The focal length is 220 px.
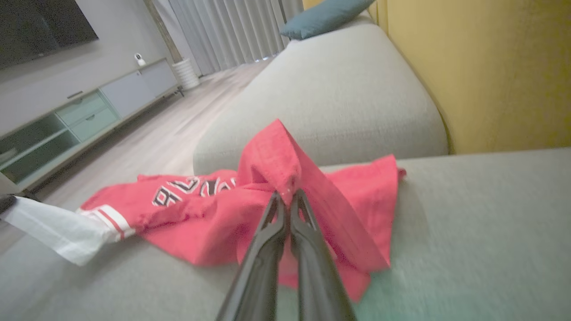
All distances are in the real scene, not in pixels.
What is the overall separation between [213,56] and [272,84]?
3.506m

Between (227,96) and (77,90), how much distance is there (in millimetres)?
1432

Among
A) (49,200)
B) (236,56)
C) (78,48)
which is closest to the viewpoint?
(49,200)

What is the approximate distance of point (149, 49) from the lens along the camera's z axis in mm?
2771

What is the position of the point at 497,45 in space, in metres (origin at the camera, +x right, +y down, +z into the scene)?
(0.256, -0.161, 0.251)

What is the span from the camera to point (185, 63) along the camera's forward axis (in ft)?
9.635

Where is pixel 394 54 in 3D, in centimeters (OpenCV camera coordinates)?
(31.4, -36.1, 62.9)

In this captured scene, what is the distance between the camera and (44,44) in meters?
1.722

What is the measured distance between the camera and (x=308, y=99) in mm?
486

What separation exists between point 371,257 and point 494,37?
317 mm

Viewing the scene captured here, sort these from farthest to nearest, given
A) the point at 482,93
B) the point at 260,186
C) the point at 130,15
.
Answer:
1. the point at 130,15
2. the point at 482,93
3. the point at 260,186

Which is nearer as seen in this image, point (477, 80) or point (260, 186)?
point (260, 186)

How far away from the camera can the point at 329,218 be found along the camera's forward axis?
133mm

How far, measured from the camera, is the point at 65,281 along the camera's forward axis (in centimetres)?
23.6

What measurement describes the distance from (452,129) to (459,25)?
160 mm

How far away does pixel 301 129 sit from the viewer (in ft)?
1.416

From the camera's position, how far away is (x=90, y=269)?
238 mm

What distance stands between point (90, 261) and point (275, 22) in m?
3.575

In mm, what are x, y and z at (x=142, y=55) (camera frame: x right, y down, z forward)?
(-1791, -1545, 2688)

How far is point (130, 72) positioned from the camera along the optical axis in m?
2.175

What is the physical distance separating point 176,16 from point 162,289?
426.2cm

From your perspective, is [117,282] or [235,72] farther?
[235,72]

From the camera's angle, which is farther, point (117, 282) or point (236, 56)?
point (236, 56)
